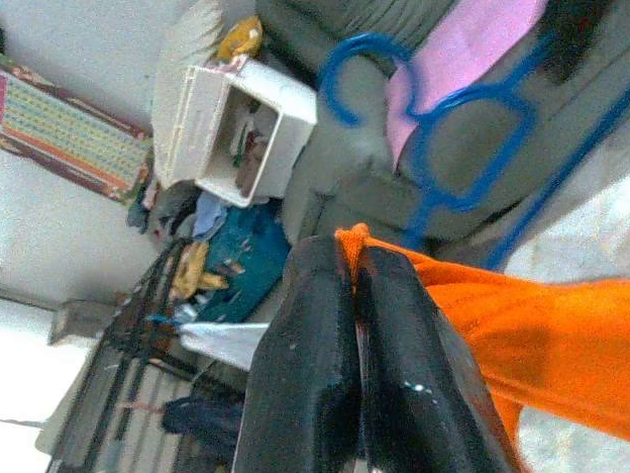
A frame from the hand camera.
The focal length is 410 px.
**Can you tell how far the point at 234,184 is from the camera?
(A) 1.33 m (B) 2.68 m**
(A) 1.33 m

**i need the depth for the point at 169,164
(A) 1.28 m (B) 2.48 m**
(A) 1.28 m

**I'm trying to tell which is farther from the camera, the point at 434,10 or the point at 192,152.
(A) the point at 192,152 (B) the point at 434,10**
(A) the point at 192,152

**Compute the depth of the point at 600,221 in camera coordinates.
(A) 1.30 m (B) 0.64 m (C) 0.45 m (D) 0.91 m**
(D) 0.91 m

**what depth is the point at 239,71 at
(A) 1.81 m (B) 1.20 m (C) 2.72 m (D) 4.08 m**
(B) 1.20 m

**How far is the point at 255,42 from where the picture was taken?
(A) 0.39 m (B) 0.73 m (C) 1.37 m**
(C) 1.37 m

**Determine the distance from the point at 234,184 to the point at 239,71.
(A) 0.17 m (B) 0.73 m (C) 0.35 m**
(C) 0.35 m

